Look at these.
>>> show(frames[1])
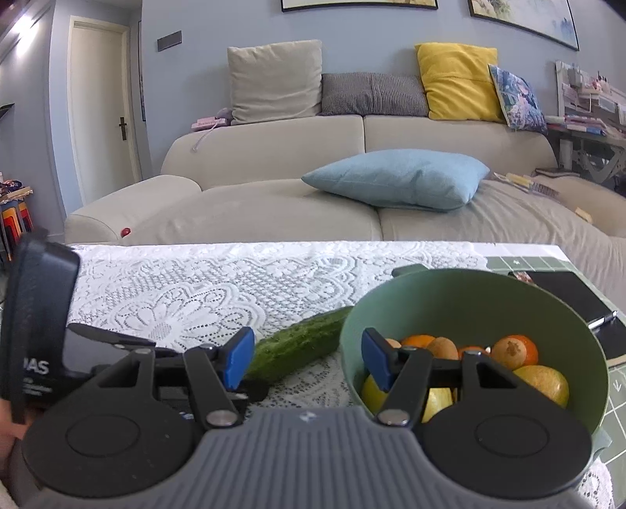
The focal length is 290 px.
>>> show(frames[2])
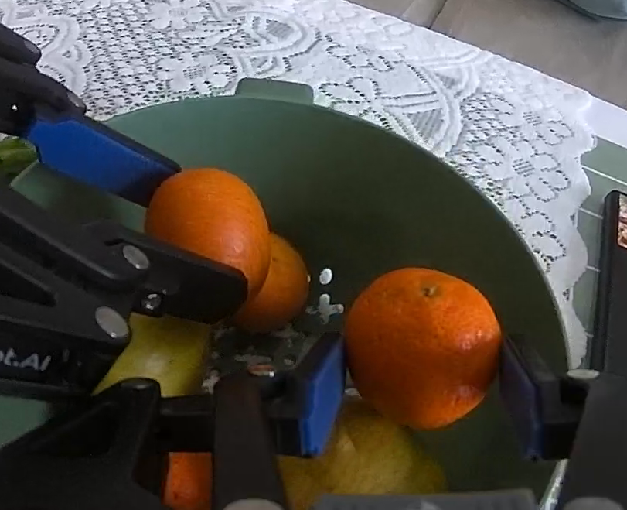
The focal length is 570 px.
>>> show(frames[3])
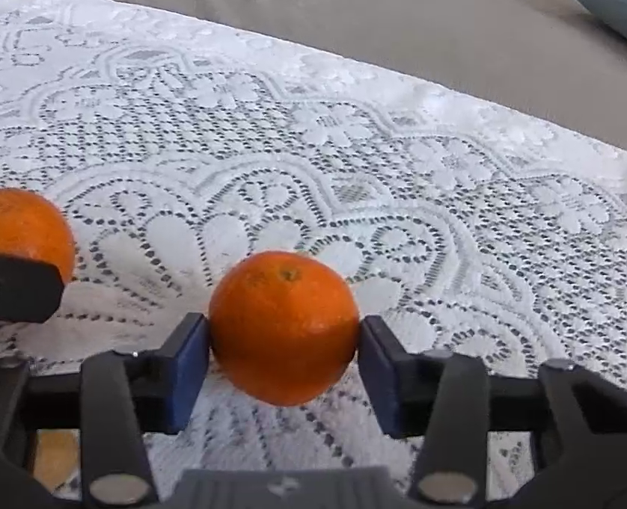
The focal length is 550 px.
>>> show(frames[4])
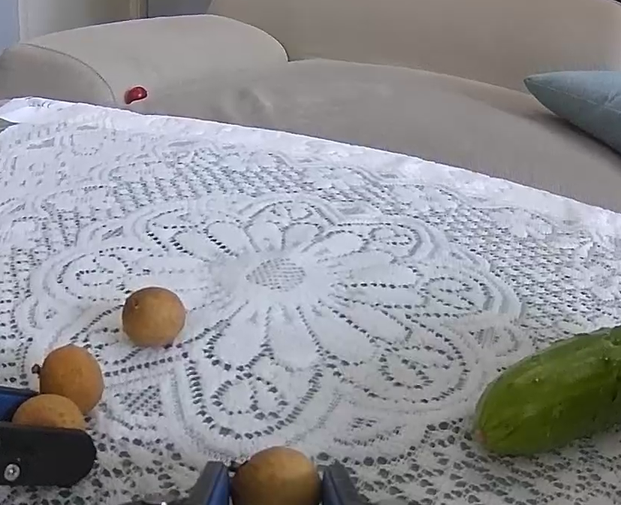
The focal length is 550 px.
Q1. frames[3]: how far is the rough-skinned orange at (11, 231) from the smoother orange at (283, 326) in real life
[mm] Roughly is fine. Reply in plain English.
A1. It's about 89 millimetres.

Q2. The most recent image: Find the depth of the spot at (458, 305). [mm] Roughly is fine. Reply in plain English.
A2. Estimated at 286 millimetres.

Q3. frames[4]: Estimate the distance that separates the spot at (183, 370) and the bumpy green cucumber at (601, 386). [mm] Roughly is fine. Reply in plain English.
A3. Somewhere around 163 millimetres.

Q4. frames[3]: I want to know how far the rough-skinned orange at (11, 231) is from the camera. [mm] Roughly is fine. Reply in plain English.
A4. About 153 millimetres.

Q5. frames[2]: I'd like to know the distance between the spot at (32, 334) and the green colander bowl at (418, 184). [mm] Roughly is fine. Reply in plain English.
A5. ~168 millimetres

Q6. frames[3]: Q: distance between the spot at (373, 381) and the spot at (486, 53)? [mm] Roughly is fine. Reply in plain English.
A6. Approximately 424 millimetres.

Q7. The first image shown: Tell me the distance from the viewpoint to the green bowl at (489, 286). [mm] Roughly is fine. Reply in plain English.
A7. About 229 millimetres.

